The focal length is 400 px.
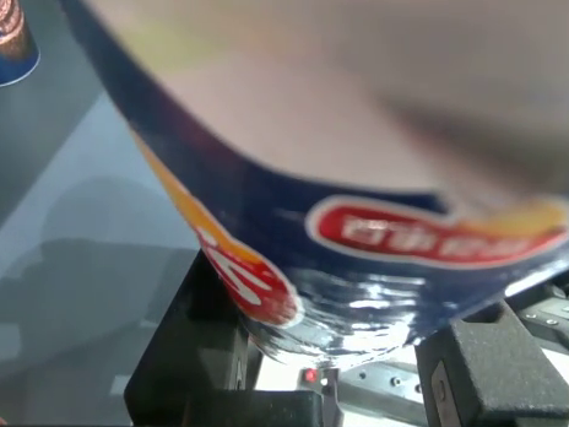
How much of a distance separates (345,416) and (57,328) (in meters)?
0.243

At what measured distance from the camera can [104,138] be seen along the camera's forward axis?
27.4 centimetres

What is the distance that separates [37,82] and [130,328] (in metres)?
0.183

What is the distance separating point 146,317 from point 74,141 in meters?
0.128

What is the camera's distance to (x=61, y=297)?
0.711ft

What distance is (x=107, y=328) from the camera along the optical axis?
21.6 centimetres

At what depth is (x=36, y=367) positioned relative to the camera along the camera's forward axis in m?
0.197

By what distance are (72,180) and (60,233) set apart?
0.037 m

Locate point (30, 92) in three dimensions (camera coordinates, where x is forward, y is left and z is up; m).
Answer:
(0.271, 0.170, 0.081)

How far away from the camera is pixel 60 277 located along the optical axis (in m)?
0.221

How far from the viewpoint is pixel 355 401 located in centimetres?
35.5

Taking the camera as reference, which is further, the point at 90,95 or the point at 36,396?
the point at 90,95

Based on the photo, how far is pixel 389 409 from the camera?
35.8cm

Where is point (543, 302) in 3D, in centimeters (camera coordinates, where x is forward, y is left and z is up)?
(33.4, -22.1, -7.6)

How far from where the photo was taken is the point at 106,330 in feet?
0.706

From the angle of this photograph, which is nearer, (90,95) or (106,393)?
(106,393)

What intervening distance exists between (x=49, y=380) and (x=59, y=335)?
0.022m

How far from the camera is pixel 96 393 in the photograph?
19.9 cm

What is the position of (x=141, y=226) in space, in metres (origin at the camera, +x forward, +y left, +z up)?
(0.251, 0.089, -0.008)
